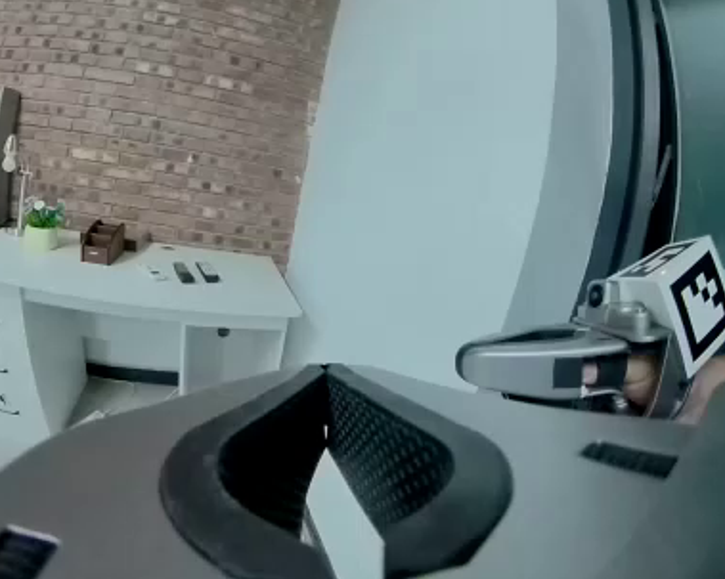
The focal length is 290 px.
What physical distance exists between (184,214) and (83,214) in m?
0.47

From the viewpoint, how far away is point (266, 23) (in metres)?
0.91

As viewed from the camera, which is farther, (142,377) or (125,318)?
(142,377)

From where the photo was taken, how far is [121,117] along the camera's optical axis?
31.95 inches

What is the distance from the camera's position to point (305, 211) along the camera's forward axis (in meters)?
1.26

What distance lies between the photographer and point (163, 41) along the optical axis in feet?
2.47

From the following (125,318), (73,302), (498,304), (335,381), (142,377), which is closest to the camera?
(335,381)

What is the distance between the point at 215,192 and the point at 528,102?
1208 millimetres

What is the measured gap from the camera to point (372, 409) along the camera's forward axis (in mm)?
87

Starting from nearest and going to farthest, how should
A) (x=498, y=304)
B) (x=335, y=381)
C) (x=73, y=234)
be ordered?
(x=335, y=381)
(x=498, y=304)
(x=73, y=234)

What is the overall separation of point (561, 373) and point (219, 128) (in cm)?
136.1

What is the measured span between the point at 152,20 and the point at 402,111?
3.900 ft

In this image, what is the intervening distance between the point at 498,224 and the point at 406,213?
0.26 m

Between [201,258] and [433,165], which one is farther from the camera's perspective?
[201,258]

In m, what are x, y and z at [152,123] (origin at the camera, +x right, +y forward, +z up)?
(-0.885, 0.885, 0.676)

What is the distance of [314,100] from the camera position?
1164 millimetres

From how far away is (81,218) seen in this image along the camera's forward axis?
34.96 inches

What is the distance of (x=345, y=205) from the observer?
0.95 m

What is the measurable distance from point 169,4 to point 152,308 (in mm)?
1298

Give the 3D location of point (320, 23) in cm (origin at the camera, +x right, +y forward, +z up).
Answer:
(-16.6, 101.5, 127.1)

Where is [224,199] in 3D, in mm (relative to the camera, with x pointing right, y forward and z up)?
(-622, 1164, 395)

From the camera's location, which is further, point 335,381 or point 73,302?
point 73,302

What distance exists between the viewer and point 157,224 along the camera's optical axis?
106.5 cm
